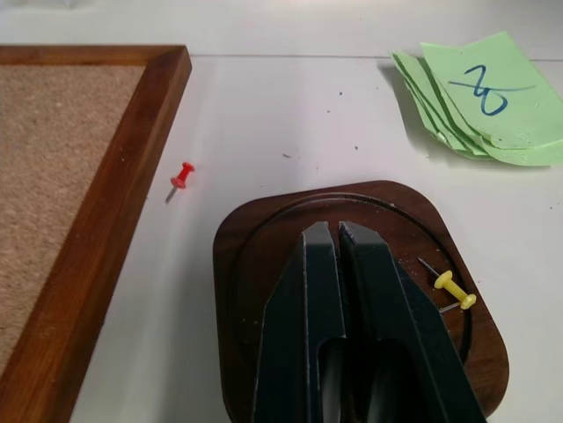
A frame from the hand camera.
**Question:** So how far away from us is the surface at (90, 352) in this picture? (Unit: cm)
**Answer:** 12.6 cm

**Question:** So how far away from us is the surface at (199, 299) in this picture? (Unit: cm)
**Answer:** 13.7 cm

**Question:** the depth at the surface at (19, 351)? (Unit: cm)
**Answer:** 11.7 cm

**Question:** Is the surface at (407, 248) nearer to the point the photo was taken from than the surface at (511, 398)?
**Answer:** no

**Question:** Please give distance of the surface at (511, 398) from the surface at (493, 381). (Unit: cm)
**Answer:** 0.8 cm

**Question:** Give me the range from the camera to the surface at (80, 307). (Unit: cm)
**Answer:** 12.7 cm

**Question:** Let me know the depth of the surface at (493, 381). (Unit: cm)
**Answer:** 11.6 cm

